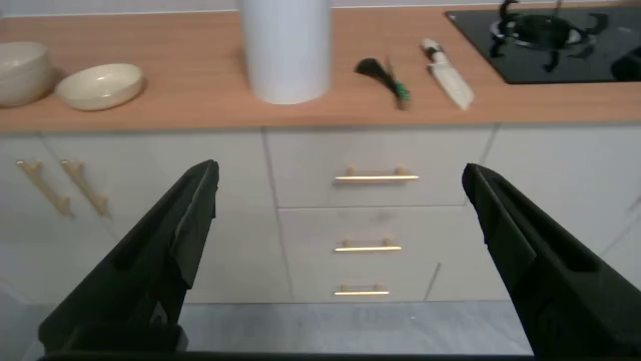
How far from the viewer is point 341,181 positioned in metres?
0.644

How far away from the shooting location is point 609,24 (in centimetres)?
72.5

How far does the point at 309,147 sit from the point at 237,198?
206mm

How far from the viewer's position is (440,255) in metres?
0.854

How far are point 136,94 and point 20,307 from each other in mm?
925

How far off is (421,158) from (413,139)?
51 mm

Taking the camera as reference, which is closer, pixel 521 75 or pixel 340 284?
pixel 521 75

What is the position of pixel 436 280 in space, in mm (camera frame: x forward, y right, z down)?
(956, 341, 295)

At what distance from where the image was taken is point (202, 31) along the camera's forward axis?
78.8cm

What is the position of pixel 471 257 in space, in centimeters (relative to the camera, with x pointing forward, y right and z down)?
(86.1, 39.9, 20.5)

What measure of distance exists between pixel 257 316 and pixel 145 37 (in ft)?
2.792

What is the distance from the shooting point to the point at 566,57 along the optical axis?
63.8cm

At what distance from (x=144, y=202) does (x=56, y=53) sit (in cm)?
35.2

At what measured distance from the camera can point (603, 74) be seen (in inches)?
23.35

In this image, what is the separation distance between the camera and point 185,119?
1.709ft

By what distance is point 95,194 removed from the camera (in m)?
0.682

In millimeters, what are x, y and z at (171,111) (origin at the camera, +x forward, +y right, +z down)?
(526, -235, -107)

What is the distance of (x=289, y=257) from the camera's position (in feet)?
2.835

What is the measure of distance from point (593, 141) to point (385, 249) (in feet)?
1.502

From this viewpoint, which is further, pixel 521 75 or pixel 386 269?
pixel 386 269

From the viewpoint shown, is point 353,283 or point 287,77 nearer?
point 287,77
